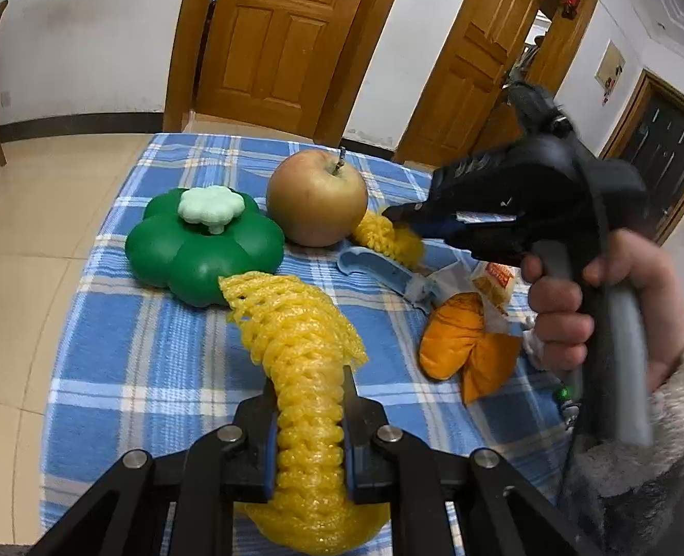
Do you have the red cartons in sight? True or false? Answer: False
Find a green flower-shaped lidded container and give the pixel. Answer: (x=202, y=250)
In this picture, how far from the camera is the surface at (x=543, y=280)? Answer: Around 135 millimeters
